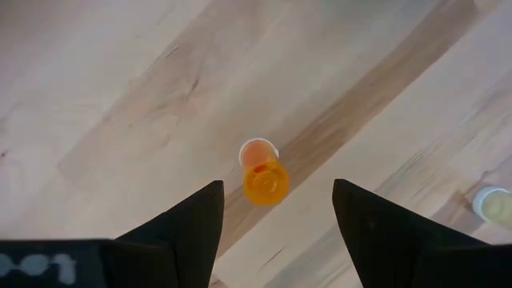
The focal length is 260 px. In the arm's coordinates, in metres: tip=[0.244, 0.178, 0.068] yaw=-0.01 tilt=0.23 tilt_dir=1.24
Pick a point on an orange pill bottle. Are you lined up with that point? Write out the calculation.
Orange pill bottle: pixel (264, 178)
Going straight down, the gripper lands at: (276, 181)
Gap right in the image ≈ -0.006 m
Gap up in the image ≈ 0.002 m
Image right, in the arm's axes = (cos(yaw), sin(yaw)) = (cos(-0.01), sin(-0.01)) = (1.000, -0.010)
Image up, in the arm's axes = (-sin(yaw), cos(yaw)) = (0.010, 1.000)
Move = gap right × image right + gap up × image up = -0.006 × (1.000, -0.010) + 0.002 × (0.010, 1.000) = (-0.006, 0.002) m
Goal = tip + move = (0.244, 0.178) + (-0.006, 0.002) = (0.238, 0.180) m
Distance to move = √((-0.006)² + 0.002²) = 0.006 m
Lined up (within 0.02 m)? 0.006 < 0.02, so yes
